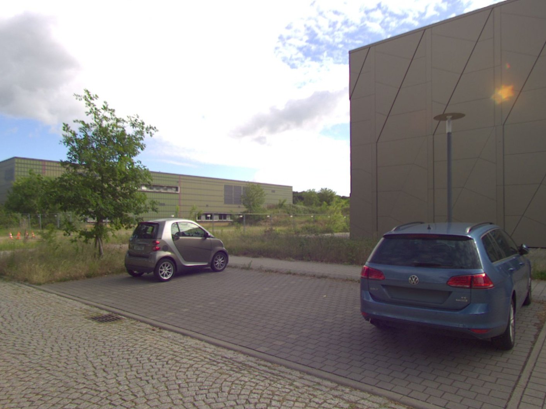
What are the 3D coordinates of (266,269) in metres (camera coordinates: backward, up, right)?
(-11.47, -1.89, -0.19)

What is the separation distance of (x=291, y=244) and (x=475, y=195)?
8.36 m

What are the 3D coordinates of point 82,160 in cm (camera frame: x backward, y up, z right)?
(-1186, 135, -596)

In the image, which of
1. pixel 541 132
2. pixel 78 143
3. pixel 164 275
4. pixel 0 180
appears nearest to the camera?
pixel 164 275

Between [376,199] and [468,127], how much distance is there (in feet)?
16.8

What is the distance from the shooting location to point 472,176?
1678cm

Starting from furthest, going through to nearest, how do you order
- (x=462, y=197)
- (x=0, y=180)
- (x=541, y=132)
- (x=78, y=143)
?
(x=0, y=180), (x=462, y=197), (x=541, y=132), (x=78, y=143)

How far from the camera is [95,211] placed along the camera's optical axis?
451 inches

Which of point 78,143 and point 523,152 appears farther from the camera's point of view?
point 523,152

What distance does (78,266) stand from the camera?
10.5 meters

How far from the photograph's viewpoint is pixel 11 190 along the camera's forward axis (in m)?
47.4

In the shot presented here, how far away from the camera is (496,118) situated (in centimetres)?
1625

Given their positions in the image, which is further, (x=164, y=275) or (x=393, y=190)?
(x=393, y=190)

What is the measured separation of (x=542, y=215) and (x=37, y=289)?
1728cm

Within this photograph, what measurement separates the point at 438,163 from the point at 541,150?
375 cm

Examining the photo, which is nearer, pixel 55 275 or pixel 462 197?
pixel 55 275

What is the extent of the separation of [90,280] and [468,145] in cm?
1559

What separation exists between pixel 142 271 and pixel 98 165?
4.41m

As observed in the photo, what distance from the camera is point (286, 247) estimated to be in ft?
46.4

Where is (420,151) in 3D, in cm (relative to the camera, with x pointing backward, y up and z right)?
(-1823, 239, 683)

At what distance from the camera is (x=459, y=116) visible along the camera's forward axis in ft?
35.5

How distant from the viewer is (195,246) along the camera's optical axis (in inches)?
408

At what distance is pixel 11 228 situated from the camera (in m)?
40.5
